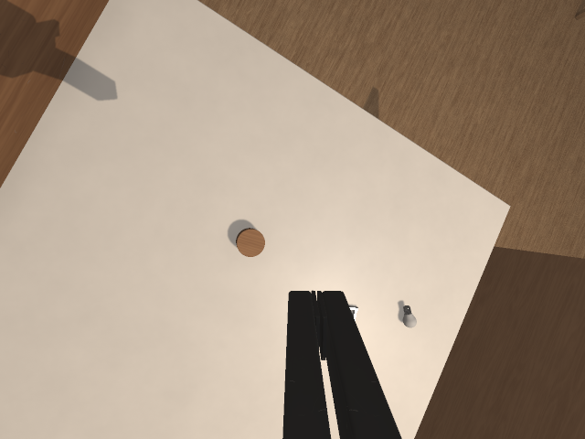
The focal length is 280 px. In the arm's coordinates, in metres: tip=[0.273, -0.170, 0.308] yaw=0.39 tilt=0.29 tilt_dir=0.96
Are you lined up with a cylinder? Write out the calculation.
Cylinder: at (249, 242)
Spot straight below the gripper: (251, 240)
Offset right in the picture ≈ -0.002 m
Offset up in the picture ≈ -0.004 m
Picture right, in the arm's axes = (cos(yaw), sin(yaw)) = (cos(0.39), sin(0.39)) = (0.925, 0.380)
Picture up, in the arm's axes = (-sin(yaw), cos(yaw)) = (-0.380, 0.925)
Move = offset right × picture right + offset up × picture up = -0.002 × (0.925, 0.380) + (-0.004) × (-0.380, 0.925) = (0.000, -0.004) m
Target = tip + move = (0.273, -0.170) + (0.000, -0.004) = (0.273, -0.174) m
Distance to move = √(0.000² + (-0.004)²) = 0.004 m
Lined up (within 0.02 m)? 0.004 < 0.02, so yes
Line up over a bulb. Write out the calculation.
Bulb: at (409, 317)
Spot straight below the gripper: (251, 240)
Offset right in the picture ≈ 0.266 m
Offset up in the picture ≈ -0.139 m
Picture right, in the arm's axes = (cos(yaw), sin(yaw)) = (cos(0.39), sin(0.39)) = (0.925, 0.380)
Picture up, in the arm's axes = (-sin(yaw), cos(yaw)) = (-0.380, 0.925)
Move = offset right × picture right + offset up × picture up = 0.266 × (0.925, 0.380) + (-0.139) × (-0.380, 0.925) = (0.299, -0.027) m
Target = tip + move = (0.273, -0.170) + (0.299, -0.027) = (0.572, -0.197) m
Distance to move = √(0.299² + (-0.027)²) = 0.300 m
Lined up already (within 0.02 m)? 0.300 ≥ 0.02, so no
